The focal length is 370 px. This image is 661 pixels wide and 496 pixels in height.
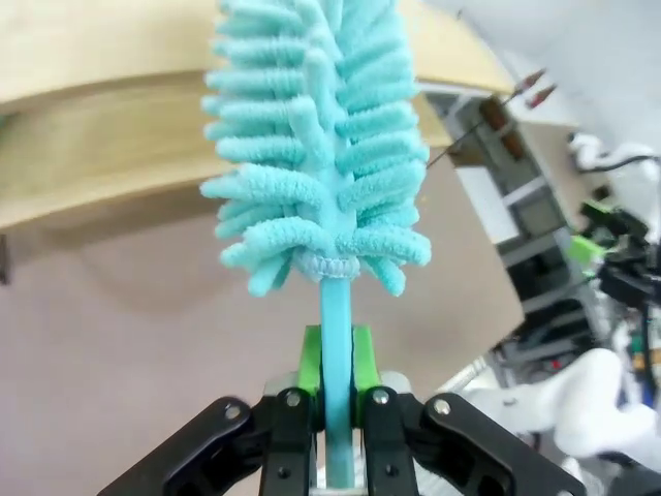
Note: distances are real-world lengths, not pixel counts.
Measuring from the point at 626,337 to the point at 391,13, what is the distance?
6.467 feet

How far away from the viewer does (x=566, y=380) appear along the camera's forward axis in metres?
0.656

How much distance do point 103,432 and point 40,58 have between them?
0.451 metres

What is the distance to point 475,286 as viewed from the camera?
0.830 metres

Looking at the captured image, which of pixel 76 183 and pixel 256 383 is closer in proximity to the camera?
pixel 76 183

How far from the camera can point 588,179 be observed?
5.881 ft

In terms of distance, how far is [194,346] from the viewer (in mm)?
509

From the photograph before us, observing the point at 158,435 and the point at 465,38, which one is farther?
the point at 465,38

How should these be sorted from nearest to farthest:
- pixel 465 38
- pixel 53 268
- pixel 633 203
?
pixel 53 268 < pixel 465 38 < pixel 633 203

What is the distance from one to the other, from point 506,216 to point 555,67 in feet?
6.436

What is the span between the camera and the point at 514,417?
27.94 inches

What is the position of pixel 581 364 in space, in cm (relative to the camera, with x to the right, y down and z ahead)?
(53.1, 23.4, 65.1)

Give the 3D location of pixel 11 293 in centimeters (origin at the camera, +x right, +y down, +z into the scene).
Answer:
(-45.8, 5.7, 39.4)

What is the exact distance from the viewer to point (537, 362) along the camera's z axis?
2165 millimetres

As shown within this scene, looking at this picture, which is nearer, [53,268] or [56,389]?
[56,389]

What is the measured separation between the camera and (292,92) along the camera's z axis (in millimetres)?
111

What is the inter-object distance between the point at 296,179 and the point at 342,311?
1.70 inches

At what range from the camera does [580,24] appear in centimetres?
220.1

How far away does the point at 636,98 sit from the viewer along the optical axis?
6.822 feet

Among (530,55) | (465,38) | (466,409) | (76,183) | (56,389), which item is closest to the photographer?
(466,409)

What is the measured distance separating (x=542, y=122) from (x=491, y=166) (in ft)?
3.443

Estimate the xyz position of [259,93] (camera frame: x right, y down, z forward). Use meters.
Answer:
(-0.024, -0.053, 0.115)

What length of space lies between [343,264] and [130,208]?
529mm
